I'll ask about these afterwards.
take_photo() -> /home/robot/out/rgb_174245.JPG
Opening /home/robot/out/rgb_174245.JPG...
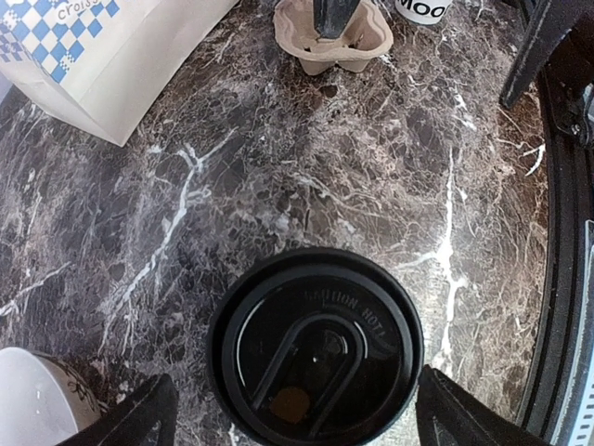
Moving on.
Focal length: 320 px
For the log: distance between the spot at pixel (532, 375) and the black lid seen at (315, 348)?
24.1 cm
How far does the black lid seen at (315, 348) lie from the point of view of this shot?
10.9 cm
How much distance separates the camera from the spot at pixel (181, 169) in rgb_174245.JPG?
26.2 cm
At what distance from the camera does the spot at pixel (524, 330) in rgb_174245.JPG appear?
21.3 cm
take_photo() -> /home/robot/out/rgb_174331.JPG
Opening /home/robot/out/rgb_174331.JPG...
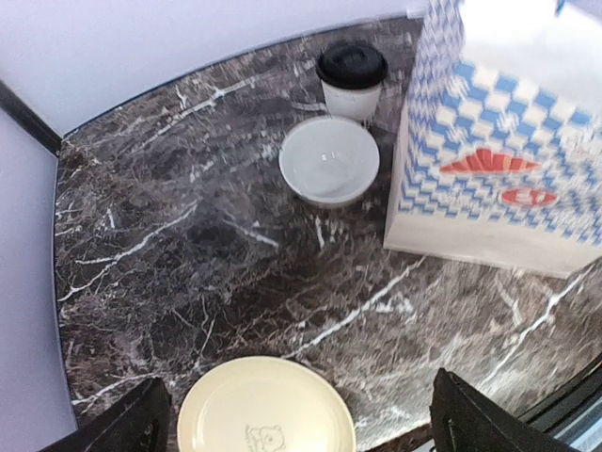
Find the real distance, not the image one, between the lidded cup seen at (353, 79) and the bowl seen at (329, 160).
11.3 cm
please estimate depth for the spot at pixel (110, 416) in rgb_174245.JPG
6.2 cm
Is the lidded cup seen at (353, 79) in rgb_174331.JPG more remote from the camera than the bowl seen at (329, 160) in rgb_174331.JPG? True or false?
false
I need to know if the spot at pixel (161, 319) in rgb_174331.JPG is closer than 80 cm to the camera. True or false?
true
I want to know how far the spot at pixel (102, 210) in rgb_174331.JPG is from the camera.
45.8 cm
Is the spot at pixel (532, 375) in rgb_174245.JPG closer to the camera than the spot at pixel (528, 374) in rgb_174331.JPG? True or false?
true
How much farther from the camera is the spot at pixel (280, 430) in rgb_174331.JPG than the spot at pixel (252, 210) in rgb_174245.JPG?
6.3 cm
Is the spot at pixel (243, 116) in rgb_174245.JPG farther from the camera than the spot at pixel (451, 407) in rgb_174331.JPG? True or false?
true
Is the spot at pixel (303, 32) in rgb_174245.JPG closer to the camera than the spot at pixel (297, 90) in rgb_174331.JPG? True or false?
true
